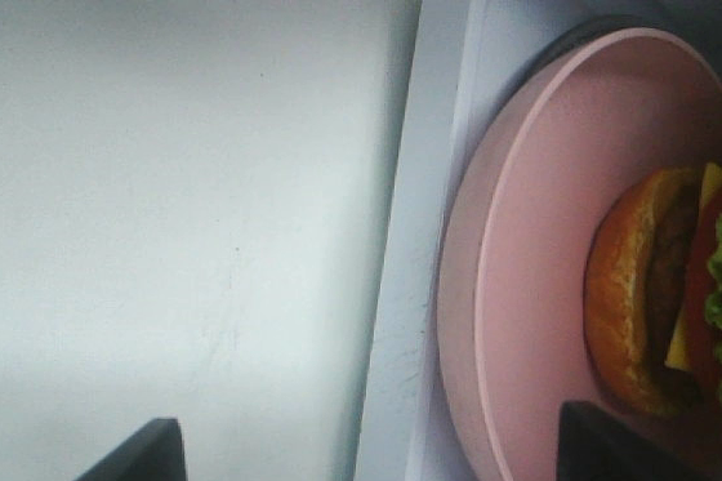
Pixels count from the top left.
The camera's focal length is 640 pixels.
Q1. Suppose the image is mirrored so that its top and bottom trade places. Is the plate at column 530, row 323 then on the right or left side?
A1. right

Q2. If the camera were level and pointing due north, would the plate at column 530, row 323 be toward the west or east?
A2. east

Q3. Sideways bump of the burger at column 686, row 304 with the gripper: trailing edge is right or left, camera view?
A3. left

